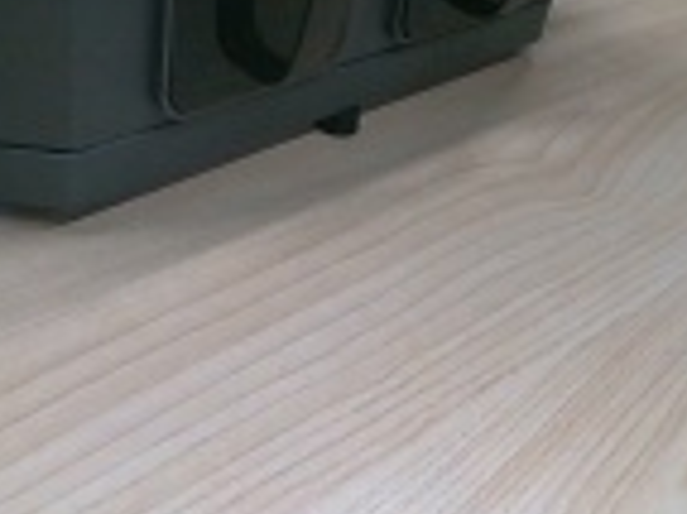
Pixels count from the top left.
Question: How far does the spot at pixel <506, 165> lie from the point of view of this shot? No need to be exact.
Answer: 16 in

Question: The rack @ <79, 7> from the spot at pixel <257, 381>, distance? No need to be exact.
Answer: 5 in

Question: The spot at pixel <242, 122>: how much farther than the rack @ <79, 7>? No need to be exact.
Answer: 3 in

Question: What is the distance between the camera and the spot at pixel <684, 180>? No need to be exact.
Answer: 16 in

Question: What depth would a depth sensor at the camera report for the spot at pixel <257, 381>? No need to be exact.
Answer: 11 in

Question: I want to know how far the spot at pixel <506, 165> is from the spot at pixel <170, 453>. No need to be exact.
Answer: 8 in

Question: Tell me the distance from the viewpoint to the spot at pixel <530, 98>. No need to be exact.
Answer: 18 in

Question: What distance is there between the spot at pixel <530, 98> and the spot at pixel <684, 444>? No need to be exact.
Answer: 8 in

